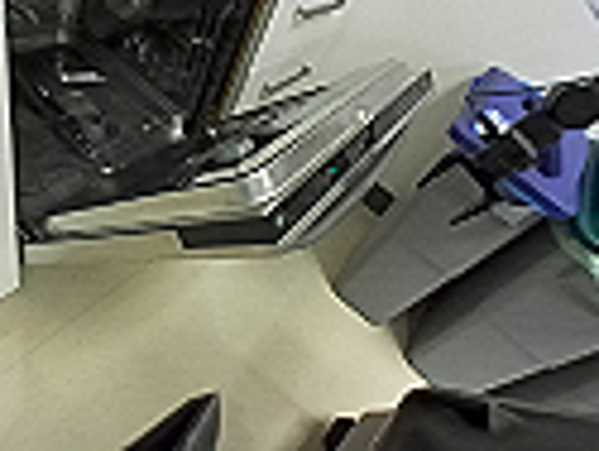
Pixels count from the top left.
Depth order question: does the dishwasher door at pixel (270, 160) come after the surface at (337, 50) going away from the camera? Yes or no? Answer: no
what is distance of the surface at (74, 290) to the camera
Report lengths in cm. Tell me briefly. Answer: Estimated at 102.6 cm.
